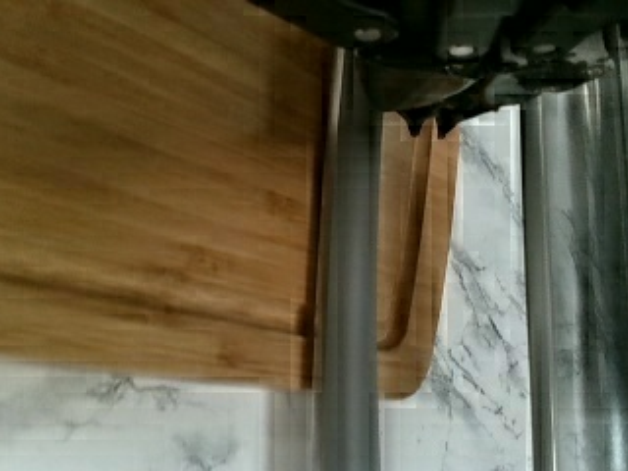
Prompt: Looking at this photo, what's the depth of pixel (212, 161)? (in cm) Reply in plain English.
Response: Looks like 16.6 centimeters.

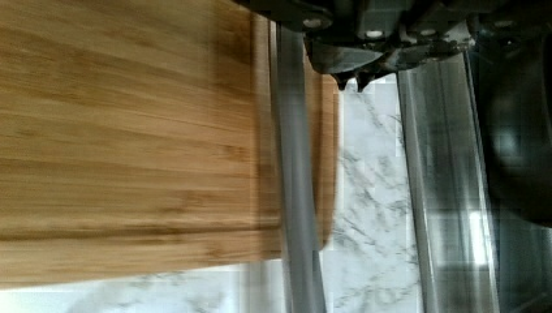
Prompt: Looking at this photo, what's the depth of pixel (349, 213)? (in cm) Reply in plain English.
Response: Looks like 27.5 centimeters.

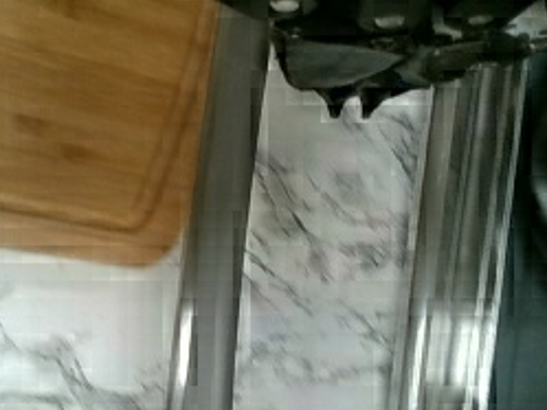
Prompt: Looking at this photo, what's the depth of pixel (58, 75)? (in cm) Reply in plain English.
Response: Looks like 27.2 centimeters.

